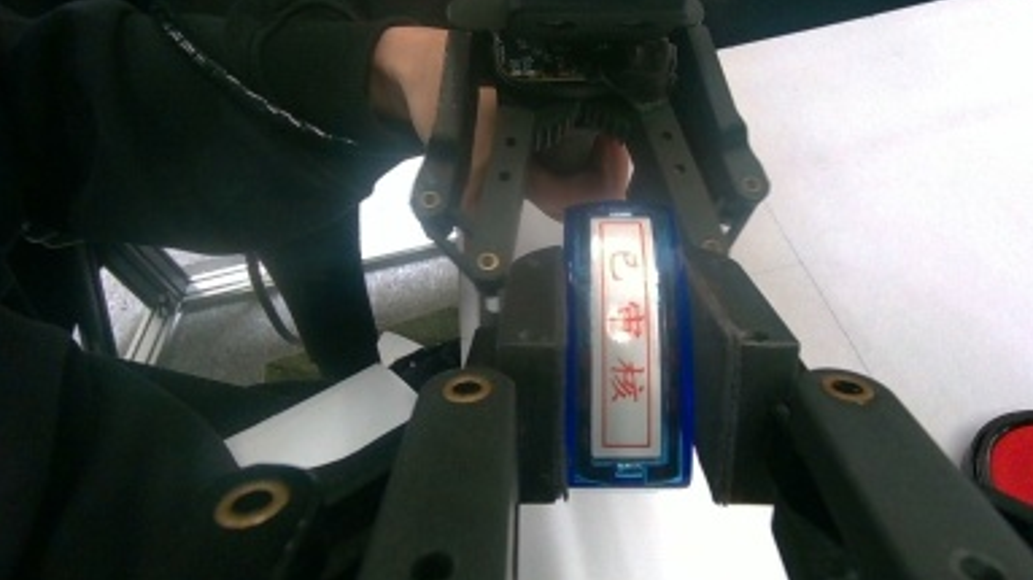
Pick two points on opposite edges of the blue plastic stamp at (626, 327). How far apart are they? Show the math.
True size ≈ 4.7 cm
Endpoints: (625, 203), (629, 483)
Size in pixels = √((629 - 625)² + (483 - 203)²) = 280 px
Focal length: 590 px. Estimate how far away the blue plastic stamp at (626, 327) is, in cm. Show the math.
Distance = focal length × true size / size in pixels = 590 × 4.7 / 280 = 9.9 cm
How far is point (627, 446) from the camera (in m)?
0.088
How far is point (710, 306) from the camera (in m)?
0.084
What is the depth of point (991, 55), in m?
0.437
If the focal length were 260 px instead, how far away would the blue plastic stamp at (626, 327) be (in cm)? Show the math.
Distance = focal length × true size / size in pixels = 260 × 4.7 / 280 = 4.4 cm
